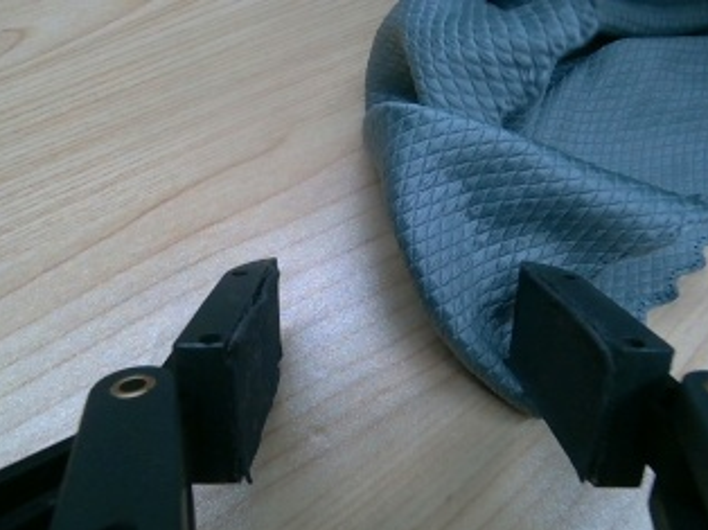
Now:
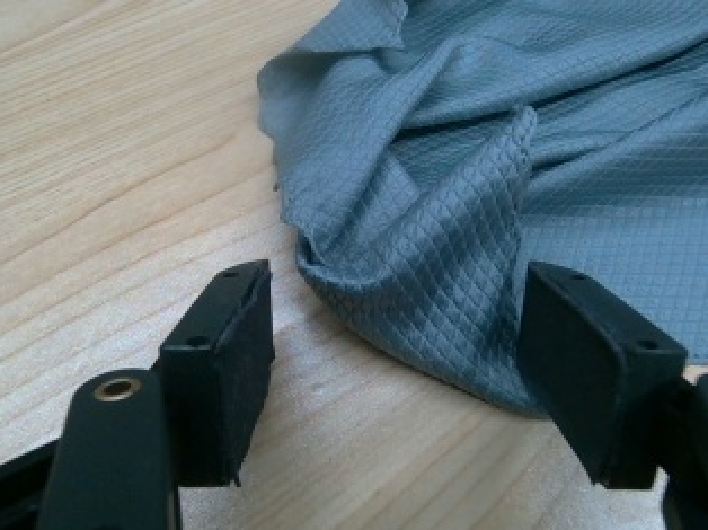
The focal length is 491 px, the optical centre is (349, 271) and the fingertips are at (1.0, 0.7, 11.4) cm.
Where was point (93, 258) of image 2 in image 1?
[152, 258]
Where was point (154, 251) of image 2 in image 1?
[212, 253]
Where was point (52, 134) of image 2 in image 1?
[104, 134]
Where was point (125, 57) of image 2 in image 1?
[173, 57]
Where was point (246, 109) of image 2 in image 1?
[297, 111]
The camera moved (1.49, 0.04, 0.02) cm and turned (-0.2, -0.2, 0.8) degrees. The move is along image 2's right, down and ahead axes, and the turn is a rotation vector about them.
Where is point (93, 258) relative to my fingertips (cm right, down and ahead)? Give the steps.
Match in image 1: (152, 258)
Lens distortion: small
Without the rotation = (152, 258) rotated by (0.2, 0.2, -0.8) degrees = (154, 259)
Shift in x = 154 - 93 = 61 px
Pixels from centre = 154 - 349 = -195 px
Depth = (focal length · move right - pixels from centre · move ahead) / shift = (491 · 1.49 - (-195) · 0.02) / 61 = (731.59 - (-3.9)) / 61 = 735.49 / 61 = 12.1 cm
Right of the camera = (x - centre x) · depth / focal length = (93 - 349) · 12.1 / 491 = -6.3 cm
Down from the camera = (y - centre y) · depth / focal length = (258 - 271) · 12.1 / 491 = -0.3 cm
Offset = (right, down, depth) - fingertips = (-6.3, -0.3, 12.1) - (1.0, 0.7, 11.4) = (-7.3, -1.0, 0.7) cm
Is that point where the fingertips would close? no
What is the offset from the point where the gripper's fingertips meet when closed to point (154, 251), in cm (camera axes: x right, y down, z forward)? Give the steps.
Match in image 1: (212, 253)
Lens distortion: small
Without the rotation = (212, 253) rotated by (0.2, 0.2, -0.8) degrees = (214, 253)
Shift in x = 214 - 154 = 60 px
Pixels from centre = 214 - 349 = -135 px
Depth = (focal length · move right - pixels from centre · move ahead) / shift = (491 · 1.49 - (-135) · 0.02) / 60 = (731.59 - (-2.7)) / 60 = 734.29 / 60 = 12.2 cm
Right of the camera = (x - centre x) · depth / focal length = (154 - 349) · 12.2 / 491 = -4.8 cm
Down from the camera = (y - centre y) · depth / focal length = (251 - 271) · 12.2 / 491 = -0.5 cm
Offset = (right, down, depth) - fingertips = (-4.8, -0.5, 12.2) - (1.0, 0.7, 11.4) = (-5.8, -1.2, 0.8) cm
Is that point where the fingertips would close? no
